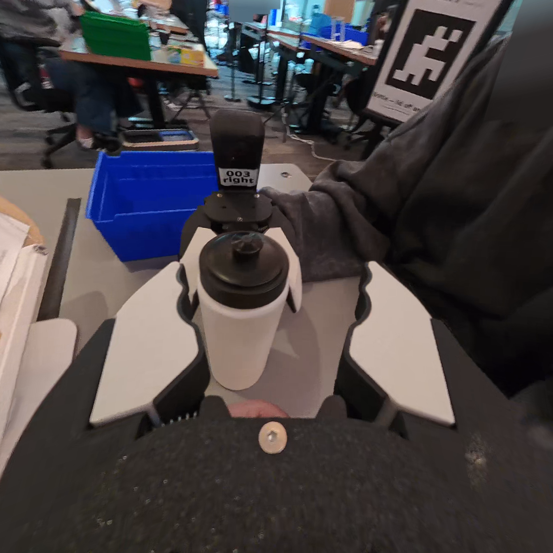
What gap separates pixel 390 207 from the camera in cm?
49.0

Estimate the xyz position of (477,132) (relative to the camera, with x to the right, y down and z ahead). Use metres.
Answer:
(0.314, -0.225, 0.363)

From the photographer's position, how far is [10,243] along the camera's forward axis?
0.743 feet

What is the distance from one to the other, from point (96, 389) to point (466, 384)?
3.92 inches

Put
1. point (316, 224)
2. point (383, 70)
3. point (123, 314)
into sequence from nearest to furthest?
1. point (123, 314)
2. point (316, 224)
3. point (383, 70)

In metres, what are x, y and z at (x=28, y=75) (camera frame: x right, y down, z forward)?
(-1.449, -1.176, 1.354)

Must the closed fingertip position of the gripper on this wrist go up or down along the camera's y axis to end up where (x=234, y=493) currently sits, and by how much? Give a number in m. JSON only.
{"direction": "down", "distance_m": 0.049}

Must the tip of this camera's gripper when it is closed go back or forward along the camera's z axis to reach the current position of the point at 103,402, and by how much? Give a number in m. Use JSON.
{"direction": "back", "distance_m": 0.084}

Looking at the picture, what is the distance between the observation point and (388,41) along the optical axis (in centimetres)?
64.1

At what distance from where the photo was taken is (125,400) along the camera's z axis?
5.9 centimetres

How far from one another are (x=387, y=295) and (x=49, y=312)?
43.5cm

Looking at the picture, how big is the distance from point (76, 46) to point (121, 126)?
1.903ft

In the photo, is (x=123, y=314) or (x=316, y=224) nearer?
(x=123, y=314)

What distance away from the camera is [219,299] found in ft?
0.513

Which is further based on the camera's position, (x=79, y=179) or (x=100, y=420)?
(x=79, y=179)

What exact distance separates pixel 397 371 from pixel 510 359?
0.465 m

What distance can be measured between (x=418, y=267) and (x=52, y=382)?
1.978 feet

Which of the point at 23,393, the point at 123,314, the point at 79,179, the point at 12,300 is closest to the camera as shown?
the point at 123,314

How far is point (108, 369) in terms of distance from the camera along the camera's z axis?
67 mm

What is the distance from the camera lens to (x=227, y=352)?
20.7cm

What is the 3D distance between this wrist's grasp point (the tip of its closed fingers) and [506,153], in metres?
0.418

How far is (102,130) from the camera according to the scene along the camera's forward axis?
5.049ft

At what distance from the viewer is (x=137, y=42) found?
3.896 ft

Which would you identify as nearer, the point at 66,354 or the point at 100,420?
the point at 100,420

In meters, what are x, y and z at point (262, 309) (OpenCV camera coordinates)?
(-0.010, 0.024, 0.167)

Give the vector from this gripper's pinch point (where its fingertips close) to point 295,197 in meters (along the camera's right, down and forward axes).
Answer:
(0.030, -0.112, 0.215)

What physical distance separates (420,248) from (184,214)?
0.460 meters
